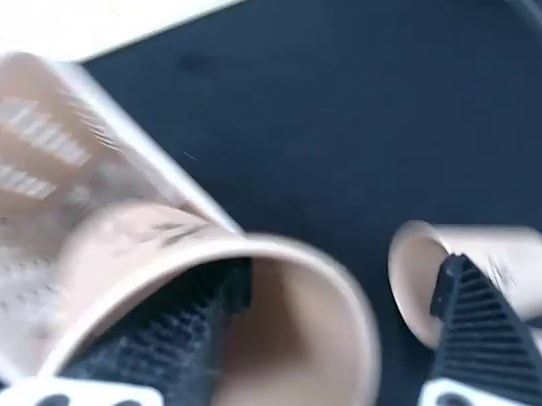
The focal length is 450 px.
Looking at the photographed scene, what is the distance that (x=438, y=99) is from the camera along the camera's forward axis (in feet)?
1.124

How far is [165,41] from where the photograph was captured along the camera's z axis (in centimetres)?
30.5

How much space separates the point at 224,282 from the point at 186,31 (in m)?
0.244

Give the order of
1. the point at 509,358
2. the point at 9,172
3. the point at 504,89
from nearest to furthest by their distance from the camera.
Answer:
the point at 509,358 < the point at 9,172 < the point at 504,89

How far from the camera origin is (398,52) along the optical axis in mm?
339

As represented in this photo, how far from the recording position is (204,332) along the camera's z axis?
9.7 cm

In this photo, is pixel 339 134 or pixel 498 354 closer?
pixel 498 354

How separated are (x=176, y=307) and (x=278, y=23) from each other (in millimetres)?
268

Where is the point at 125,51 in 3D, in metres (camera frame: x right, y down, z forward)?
(-0.096, -0.100, 0.299)

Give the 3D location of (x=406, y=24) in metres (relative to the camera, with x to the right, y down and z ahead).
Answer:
(0.104, -0.136, 0.341)

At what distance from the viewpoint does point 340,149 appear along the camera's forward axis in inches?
12.83

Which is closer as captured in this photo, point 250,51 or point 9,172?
point 9,172

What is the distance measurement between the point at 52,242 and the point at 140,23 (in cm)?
15.3

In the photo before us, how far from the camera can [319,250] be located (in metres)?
0.319

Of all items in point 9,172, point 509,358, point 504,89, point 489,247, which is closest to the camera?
point 509,358

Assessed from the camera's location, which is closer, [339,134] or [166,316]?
[166,316]

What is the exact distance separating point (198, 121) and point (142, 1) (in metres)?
0.089

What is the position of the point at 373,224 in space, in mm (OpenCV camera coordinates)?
(74, 15, 328)

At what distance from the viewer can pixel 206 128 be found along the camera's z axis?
0.308 meters

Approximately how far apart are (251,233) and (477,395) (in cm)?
23.9

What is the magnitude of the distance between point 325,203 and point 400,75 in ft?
0.376

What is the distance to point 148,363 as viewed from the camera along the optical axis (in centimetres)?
8.8

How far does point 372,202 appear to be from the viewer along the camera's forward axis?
32.8 cm
